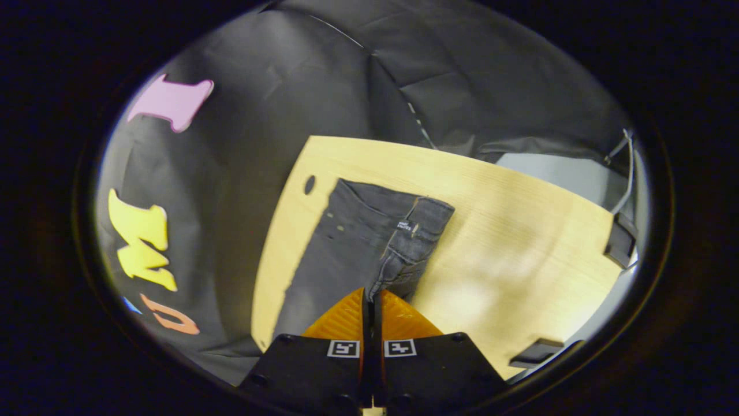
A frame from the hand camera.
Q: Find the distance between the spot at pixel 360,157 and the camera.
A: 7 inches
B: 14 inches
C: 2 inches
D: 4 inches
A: B
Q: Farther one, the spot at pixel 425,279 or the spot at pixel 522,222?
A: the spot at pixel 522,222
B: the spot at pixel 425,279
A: B
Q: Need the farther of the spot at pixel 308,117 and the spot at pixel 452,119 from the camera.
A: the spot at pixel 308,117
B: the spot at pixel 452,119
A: B
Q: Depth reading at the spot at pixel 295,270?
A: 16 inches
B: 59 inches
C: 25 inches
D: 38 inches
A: A
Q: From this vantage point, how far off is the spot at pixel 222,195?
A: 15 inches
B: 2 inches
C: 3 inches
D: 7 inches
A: A
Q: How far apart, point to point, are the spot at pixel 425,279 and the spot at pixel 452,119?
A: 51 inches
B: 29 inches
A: B
